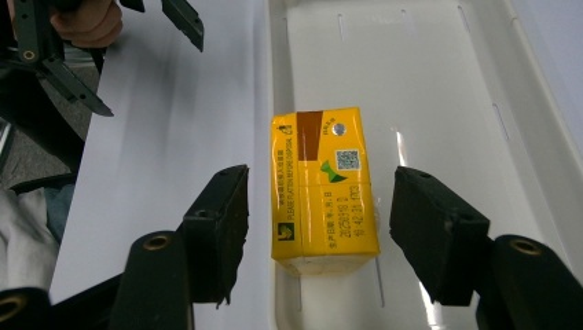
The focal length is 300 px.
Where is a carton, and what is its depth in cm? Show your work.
Pixel: (322, 184)
Endpoints: (271, 195), (370, 187)
Size in pixels = √((370 - 271)² + (195 - 187)²) = 99 px
Actual size ≈ 4.0 cm
Distance = focal length · actual size / size in pixels = 300 · 4.0 / 99 = 12.1 cm
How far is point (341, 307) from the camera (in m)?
0.200
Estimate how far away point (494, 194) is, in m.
0.226
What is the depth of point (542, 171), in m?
0.219
